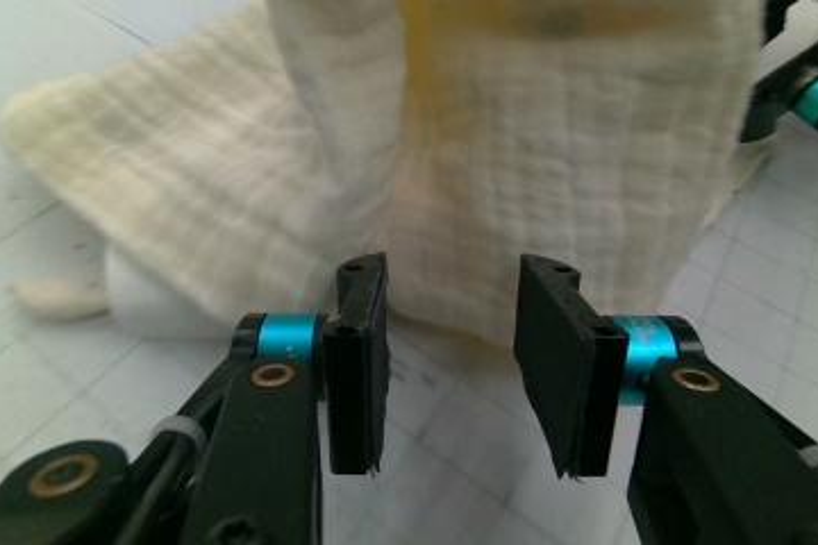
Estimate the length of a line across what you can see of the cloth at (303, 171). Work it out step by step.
Actual size ≈ 24.7 cm
Endpoints: (35, 171), (748, 171)
Size in pixels = 748 − 35 = 713 px
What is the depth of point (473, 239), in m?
0.125
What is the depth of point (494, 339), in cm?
12.3
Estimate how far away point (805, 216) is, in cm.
18.1
